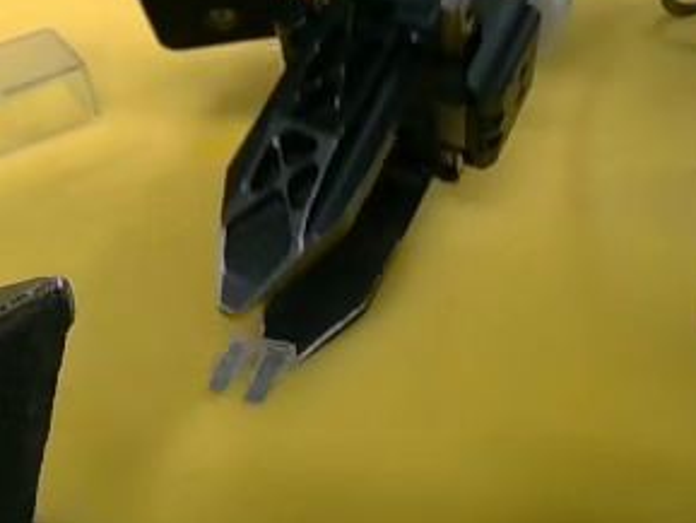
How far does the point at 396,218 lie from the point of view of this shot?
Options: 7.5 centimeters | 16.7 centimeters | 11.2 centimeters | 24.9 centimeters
24.9 centimeters

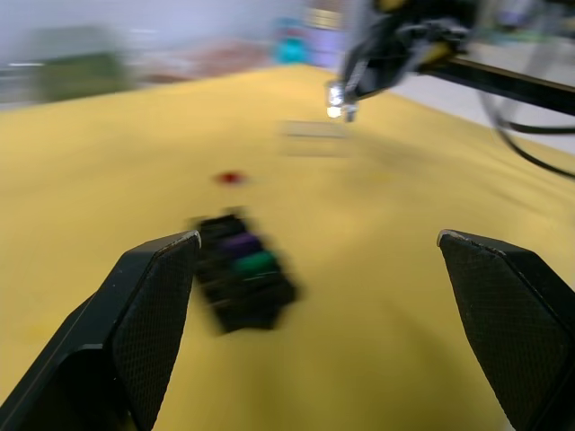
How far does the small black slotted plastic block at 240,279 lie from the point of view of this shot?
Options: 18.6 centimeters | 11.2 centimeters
18.6 centimeters

